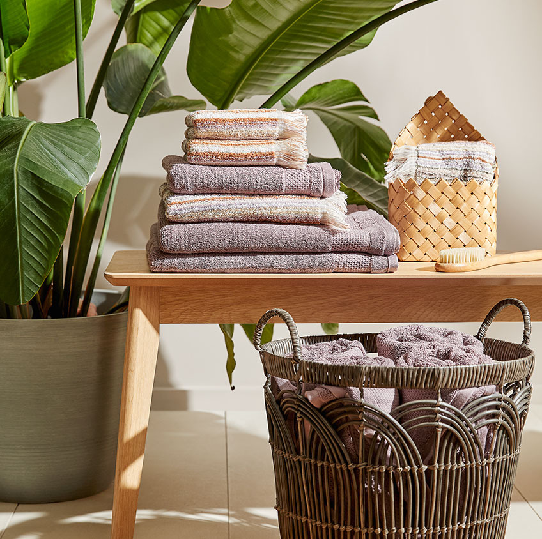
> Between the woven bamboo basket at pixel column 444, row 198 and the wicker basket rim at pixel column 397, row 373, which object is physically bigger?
The wicker basket rim.
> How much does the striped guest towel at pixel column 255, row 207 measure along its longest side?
Approx. 0.28 meters.
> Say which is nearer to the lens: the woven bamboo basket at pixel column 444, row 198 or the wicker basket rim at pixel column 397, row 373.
The wicker basket rim.
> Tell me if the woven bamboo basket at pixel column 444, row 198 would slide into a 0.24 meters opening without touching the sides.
Yes.
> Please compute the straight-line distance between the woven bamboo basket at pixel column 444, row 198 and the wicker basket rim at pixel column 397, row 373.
Approx. 0.47 meters.
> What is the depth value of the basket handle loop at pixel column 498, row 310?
Approx. 1.71 meters.
